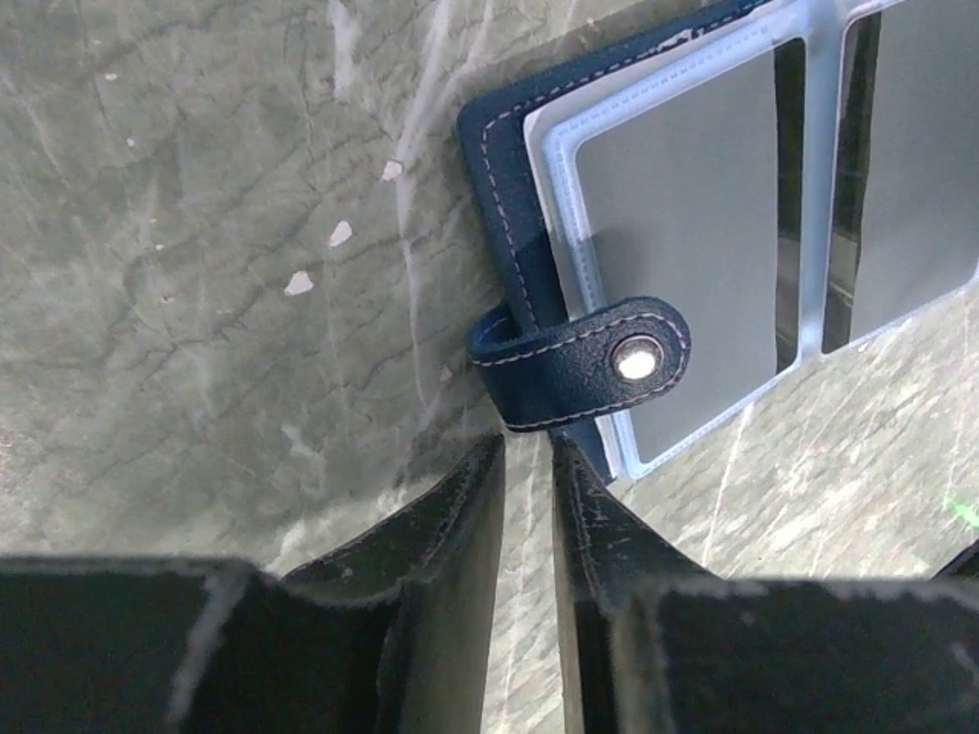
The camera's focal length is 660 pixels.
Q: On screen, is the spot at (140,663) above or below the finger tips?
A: below
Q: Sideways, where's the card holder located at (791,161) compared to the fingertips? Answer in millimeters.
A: 54 right
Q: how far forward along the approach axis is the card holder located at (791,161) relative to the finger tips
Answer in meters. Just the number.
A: 0.036
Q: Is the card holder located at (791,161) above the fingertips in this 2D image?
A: yes
